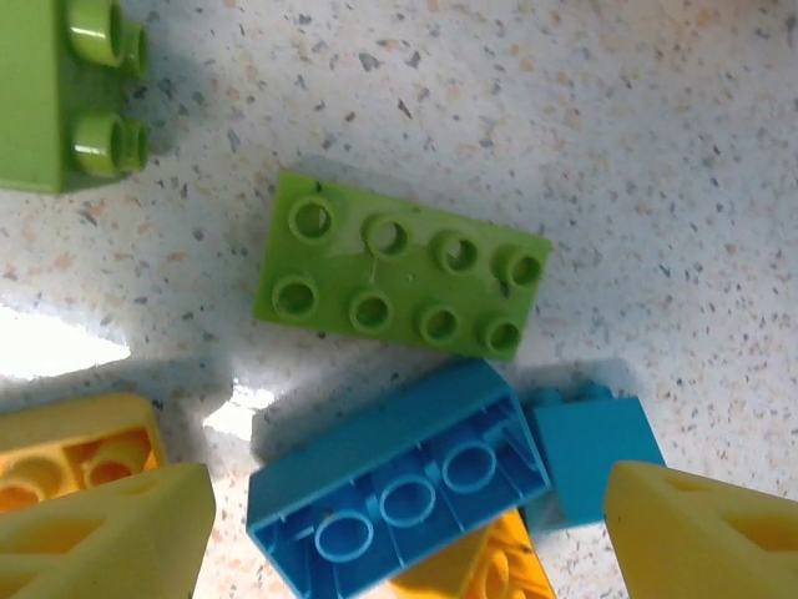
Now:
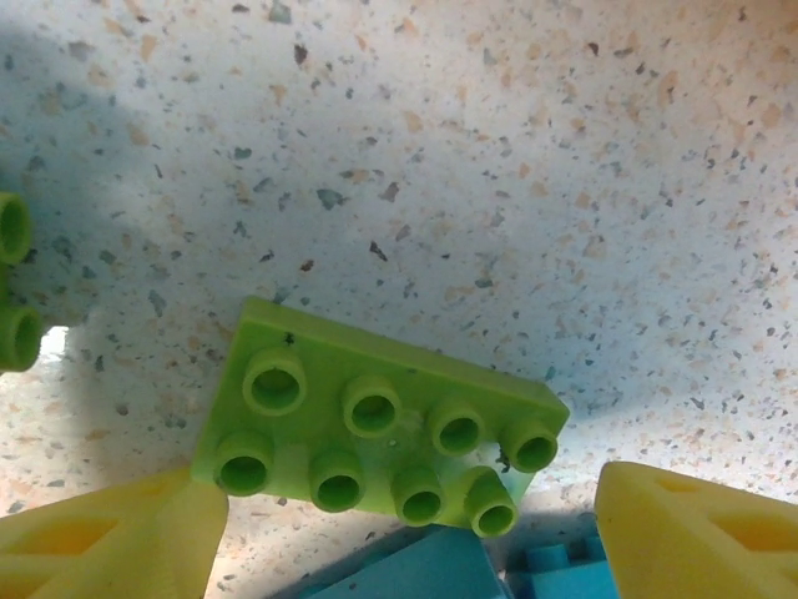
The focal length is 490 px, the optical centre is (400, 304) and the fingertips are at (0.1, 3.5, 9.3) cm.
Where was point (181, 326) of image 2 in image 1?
[250, 162]
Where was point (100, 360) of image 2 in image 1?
[185, 187]
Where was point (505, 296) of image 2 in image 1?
[503, 156]
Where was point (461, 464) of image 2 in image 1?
[470, 294]
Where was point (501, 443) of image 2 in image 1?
[503, 275]
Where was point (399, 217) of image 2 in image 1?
[421, 81]
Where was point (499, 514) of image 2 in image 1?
[507, 331]
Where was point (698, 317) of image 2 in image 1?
[659, 189]
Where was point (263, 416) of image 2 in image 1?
[305, 245]
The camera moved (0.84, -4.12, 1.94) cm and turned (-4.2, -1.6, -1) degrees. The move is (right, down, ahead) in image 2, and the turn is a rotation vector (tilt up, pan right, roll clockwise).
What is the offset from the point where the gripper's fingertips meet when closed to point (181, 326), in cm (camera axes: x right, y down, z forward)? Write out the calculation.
Same point in image 1: (250, 162)
Lens distortion: small
Corrected for the turn = (250, 162) rotated by (4.2, 1.6, 1) degrees = (264, 121)
Parallax in y = 121 - 326 = -205 px
Pixels from centre = 121 - 304 = -183 px
Depth = (focal length * move down - pixels from centre * move ahead) / parallax = (490 * (-4.12) - (-183) * 1.94) / (-205) = (-2018.8 - (-355.02)) / (-205) = -1663.78 / (-205) = 8.1 cm
Right of the camera = (x - centre x) * depth / focal length = (181 - 400) * 8.1 / 490 = -3.6 cm
Down from the camera = (y - centre y) * depth / focal length = (326 - 304) * 8.1 / 490 = 0.4 cm
From the fingertips = (right, down, depth) - fingertips = (-3.6, 0.4, 8.1) - (0.1, 3.5, 9.3) = (-3.7, -3.1, -1.2) cm
Between the fingers? no
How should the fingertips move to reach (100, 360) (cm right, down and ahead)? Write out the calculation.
Same point in image 1: (185, 187)
Lens distortion: small
Corrected for the turn = (185, 187) rotated by (4.2, 1.6, 1) degrees = (199, 146)
Parallax in y = 146 - 360 = -214 px
Pixels from centre = 146 - 304 = -158 px
Depth = (focal length * move down - pixels from centre * move ahead) / parallax = (490 * (-4.12) - (-158) * 1.94) / (-214) = (-2018.8 - (-306.52)) / (-214) = -1712.28 / (-214) = 8.0 cm
Right of the camera = (x - centre x) * depth / focal length = (100 - 400) * 8.0 / 490 = -4.9 cm
Down from the camera = (y - centre y) * depth / focal length = (360 - 304) * 8.0 / 490 = 0.9 cm
From the fingertips = (right, down, depth) - fingertips = (-4.9, 0.9, 8.0) - (0.1, 3.5, 9.3) = (-5.0, -2.6, -1.3) cm
Between the fingers? no
